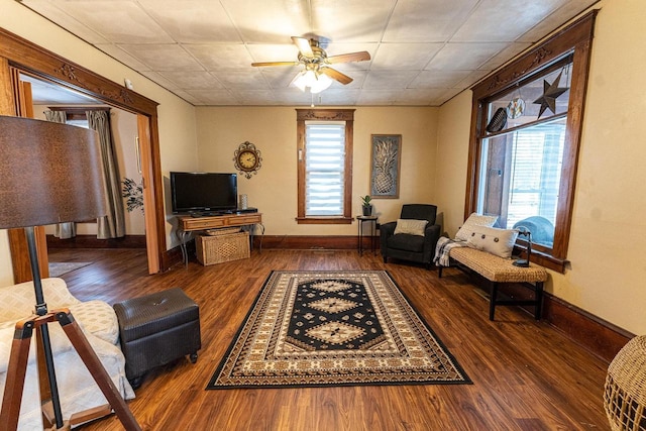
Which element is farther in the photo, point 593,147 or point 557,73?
point 557,73

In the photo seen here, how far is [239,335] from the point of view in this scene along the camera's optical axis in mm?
2297

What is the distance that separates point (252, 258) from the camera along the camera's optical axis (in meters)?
4.59

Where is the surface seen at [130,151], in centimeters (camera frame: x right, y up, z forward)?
(-355, 117, 504)

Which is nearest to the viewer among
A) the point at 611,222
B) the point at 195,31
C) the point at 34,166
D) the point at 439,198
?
the point at 34,166

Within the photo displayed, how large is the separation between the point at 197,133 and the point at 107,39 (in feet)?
7.93

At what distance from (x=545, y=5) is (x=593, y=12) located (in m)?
0.35

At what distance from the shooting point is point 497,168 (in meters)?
3.46

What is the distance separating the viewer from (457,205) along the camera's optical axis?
420 centimetres

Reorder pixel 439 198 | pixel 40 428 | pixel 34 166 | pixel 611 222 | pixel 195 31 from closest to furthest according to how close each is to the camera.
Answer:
pixel 34 166
pixel 40 428
pixel 611 222
pixel 195 31
pixel 439 198

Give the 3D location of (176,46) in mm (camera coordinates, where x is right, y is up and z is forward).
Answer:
(-1460, 1676, 2717)

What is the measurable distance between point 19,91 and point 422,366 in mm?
3523

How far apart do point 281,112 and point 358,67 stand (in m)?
2.09

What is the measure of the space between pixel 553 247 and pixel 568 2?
1933 millimetres

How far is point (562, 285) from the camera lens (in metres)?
2.36

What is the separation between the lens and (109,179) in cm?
493

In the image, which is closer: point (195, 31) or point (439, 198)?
point (195, 31)

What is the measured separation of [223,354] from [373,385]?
112cm

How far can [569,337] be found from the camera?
2.25 metres

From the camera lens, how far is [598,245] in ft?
6.74

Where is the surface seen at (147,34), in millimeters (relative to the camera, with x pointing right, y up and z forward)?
(-1592, 1642, 2484)

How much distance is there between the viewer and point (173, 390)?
1.72 meters

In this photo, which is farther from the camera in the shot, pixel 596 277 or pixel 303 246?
pixel 303 246
